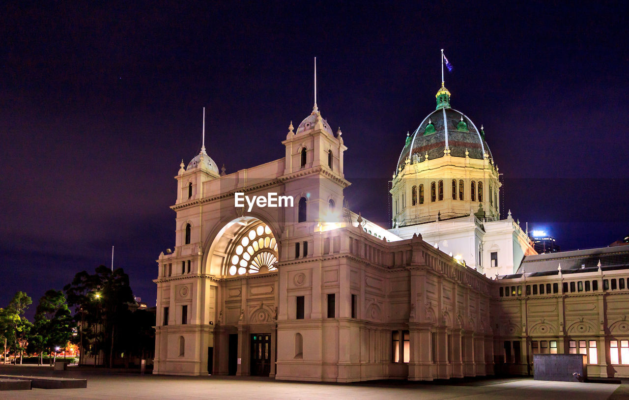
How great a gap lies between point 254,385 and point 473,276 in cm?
3448

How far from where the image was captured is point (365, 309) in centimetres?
4419

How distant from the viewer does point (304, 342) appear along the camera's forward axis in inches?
1676

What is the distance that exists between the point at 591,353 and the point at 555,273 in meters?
10.8

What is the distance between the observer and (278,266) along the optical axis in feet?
152

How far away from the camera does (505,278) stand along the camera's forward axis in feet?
232

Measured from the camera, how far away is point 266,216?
49281mm

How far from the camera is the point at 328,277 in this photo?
141 ft

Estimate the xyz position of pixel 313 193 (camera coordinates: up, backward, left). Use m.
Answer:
(0.49, -45.91, 0.10)

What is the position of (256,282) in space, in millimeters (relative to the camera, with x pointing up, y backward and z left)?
(-7484, -52375, 5250)

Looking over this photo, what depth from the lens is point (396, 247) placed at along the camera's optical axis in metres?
48.5

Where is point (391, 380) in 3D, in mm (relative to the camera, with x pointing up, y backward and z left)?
(-14021, -44844, -6025)

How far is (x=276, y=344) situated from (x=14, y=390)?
22592 mm

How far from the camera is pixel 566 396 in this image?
30500 millimetres

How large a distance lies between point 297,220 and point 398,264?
9286 millimetres

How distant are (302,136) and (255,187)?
21.1ft

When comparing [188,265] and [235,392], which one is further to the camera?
[188,265]

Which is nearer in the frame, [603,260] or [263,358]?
[263,358]

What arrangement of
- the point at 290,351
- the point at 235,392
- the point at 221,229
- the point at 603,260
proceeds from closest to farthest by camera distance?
1. the point at 235,392
2. the point at 290,351
3. the point at 221,229
4. the point at 603,260

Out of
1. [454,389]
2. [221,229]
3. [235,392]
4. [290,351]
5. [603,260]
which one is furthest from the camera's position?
[603,260]

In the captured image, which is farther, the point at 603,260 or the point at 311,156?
the point at 603,260

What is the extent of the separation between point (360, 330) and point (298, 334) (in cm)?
472

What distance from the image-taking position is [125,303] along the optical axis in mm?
79062
